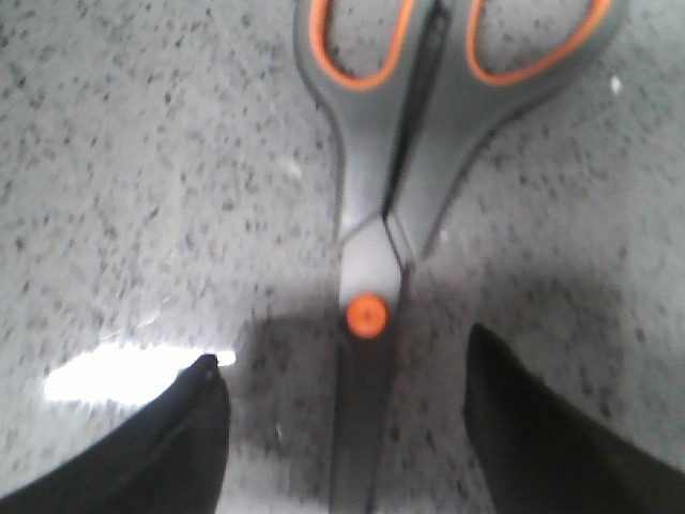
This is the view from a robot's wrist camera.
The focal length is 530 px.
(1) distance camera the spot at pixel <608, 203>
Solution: I'd say 136 mm.
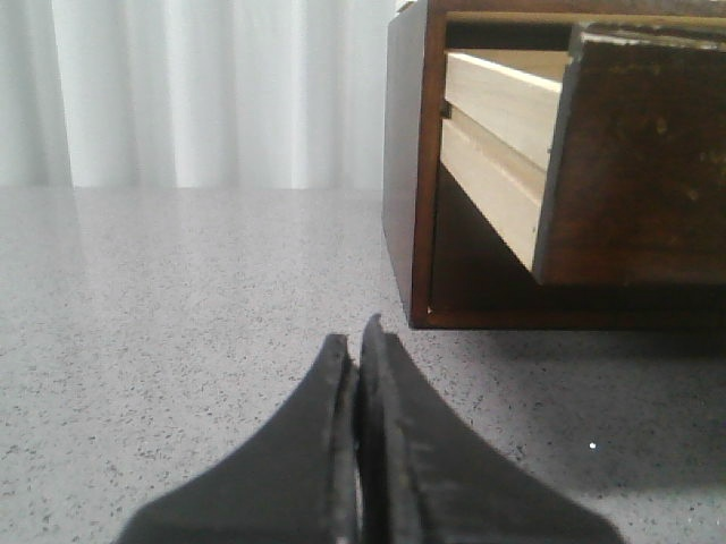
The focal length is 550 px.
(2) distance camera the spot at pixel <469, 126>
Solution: I'd say 287 mm.
